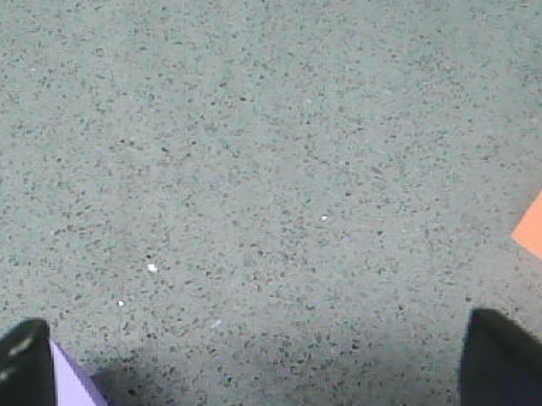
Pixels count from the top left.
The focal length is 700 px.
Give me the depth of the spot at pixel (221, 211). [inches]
13.2 in.

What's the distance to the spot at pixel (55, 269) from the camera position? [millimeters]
321 mm.

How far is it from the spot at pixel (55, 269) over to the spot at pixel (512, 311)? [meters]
0.206 m.

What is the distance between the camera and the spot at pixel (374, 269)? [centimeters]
32.2 cm.

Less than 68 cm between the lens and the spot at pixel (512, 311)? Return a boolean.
True

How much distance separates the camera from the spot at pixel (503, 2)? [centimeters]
39.4 cm.

